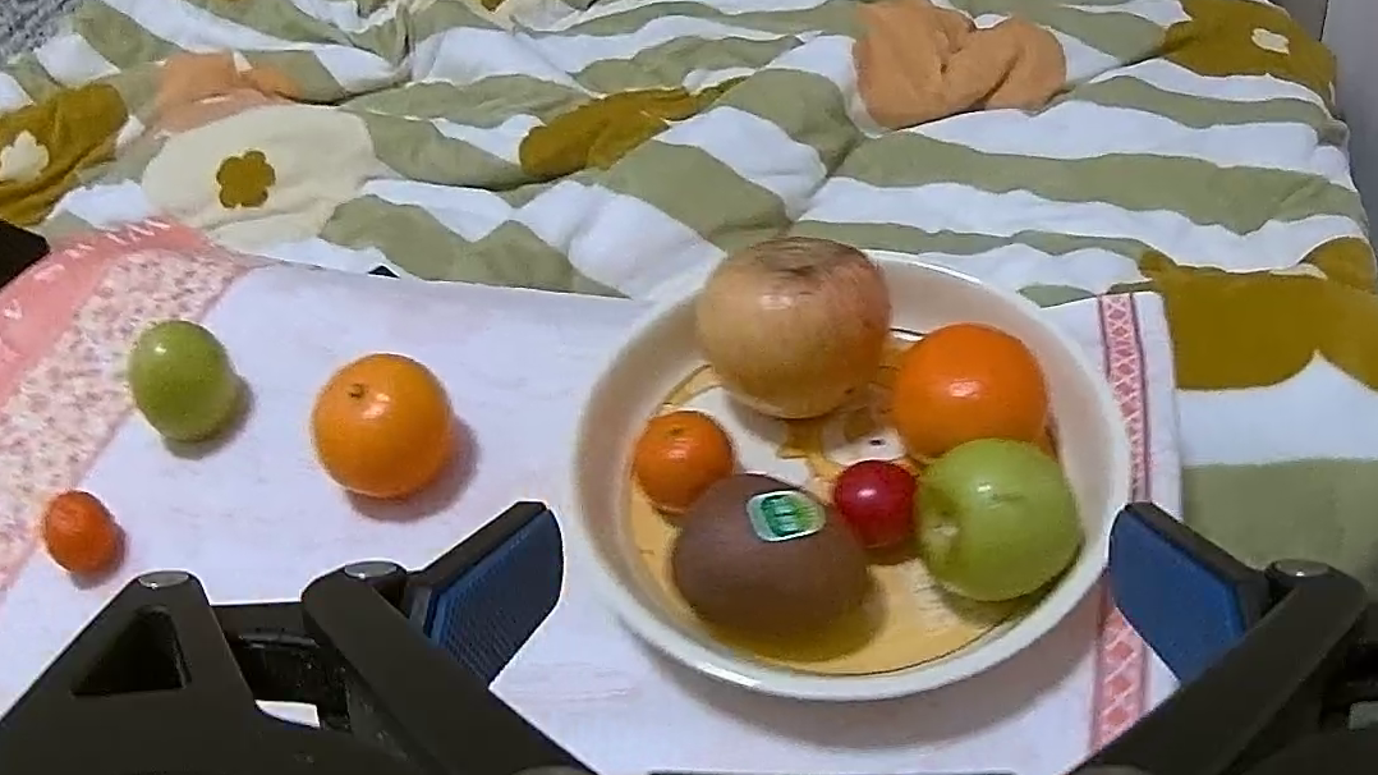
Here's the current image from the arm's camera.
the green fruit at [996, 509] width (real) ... 52 mm
